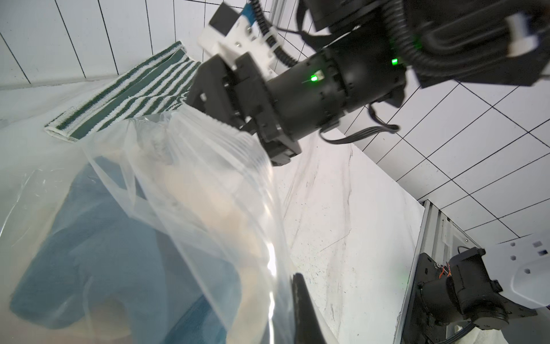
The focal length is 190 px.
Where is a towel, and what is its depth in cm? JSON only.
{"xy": [149, 90], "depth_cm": 39.1}
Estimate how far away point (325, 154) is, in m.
0.517
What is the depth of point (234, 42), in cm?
17.2
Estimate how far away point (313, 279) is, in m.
0.317
